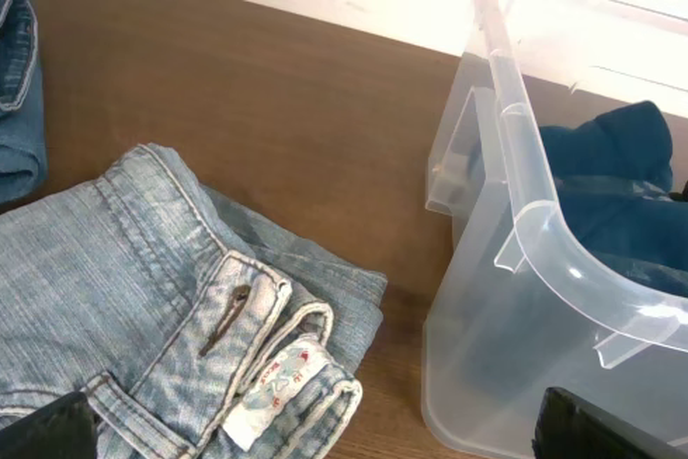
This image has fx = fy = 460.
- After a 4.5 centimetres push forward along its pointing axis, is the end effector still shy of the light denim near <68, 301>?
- yes
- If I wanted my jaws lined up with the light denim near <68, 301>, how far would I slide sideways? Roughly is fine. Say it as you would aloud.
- ten centimetres to the left
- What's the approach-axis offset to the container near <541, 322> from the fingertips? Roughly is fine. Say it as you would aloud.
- five centimetres
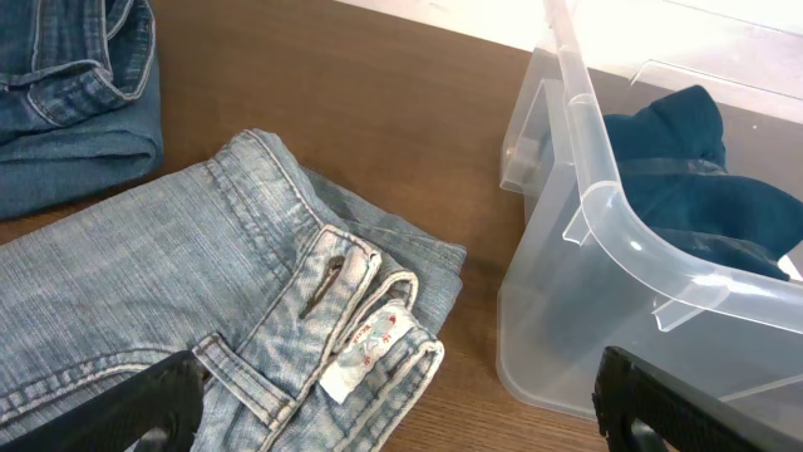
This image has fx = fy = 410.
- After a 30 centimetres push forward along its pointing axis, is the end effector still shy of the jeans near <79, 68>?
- no
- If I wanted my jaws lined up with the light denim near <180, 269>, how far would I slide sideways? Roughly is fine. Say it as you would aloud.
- ten centimetres to the left
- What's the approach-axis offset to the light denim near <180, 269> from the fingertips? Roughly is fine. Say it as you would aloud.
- nine centimetres
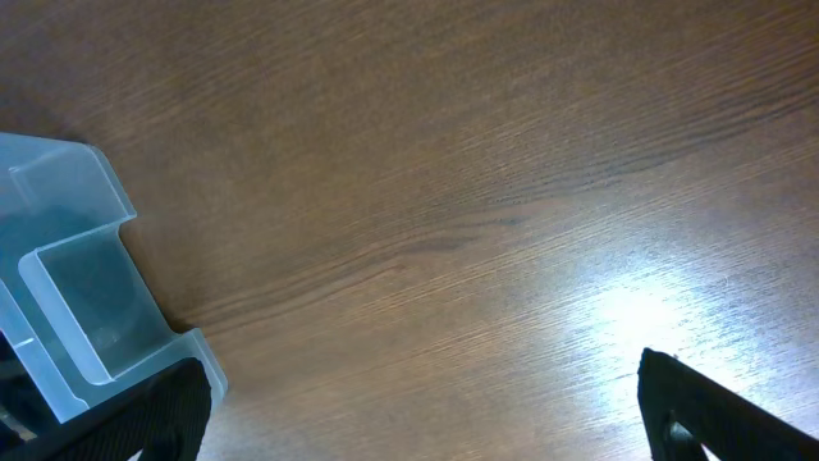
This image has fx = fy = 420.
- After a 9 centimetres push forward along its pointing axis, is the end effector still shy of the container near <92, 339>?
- yes
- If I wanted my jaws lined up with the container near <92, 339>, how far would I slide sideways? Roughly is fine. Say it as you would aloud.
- twenty centimetres to the left
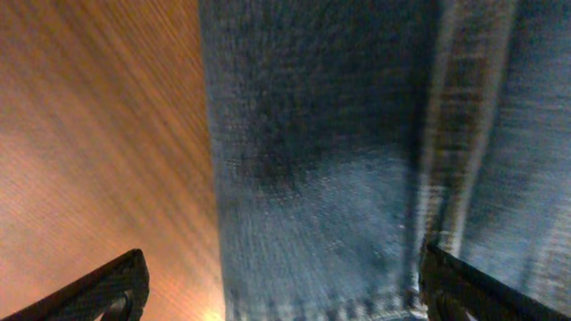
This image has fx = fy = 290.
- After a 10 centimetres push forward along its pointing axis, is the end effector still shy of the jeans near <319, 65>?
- no
